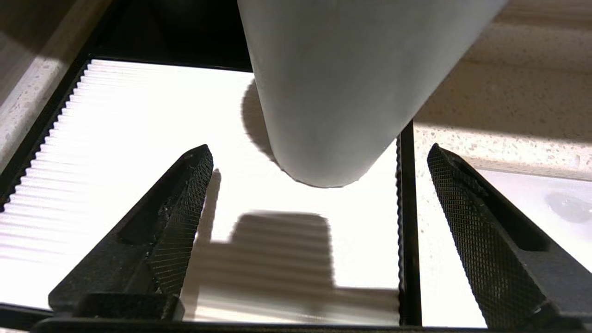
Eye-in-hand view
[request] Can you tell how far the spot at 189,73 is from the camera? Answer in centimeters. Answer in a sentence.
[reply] The distance between the lens and the spot at 189,73 is 18 cm.
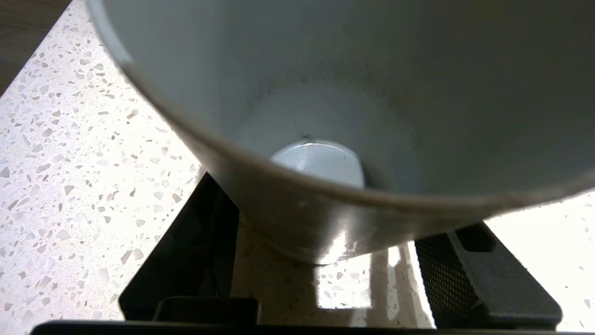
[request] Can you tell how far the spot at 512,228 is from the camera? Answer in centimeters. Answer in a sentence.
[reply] The distance between the lens and the spot at 512,228 is 14 cm.
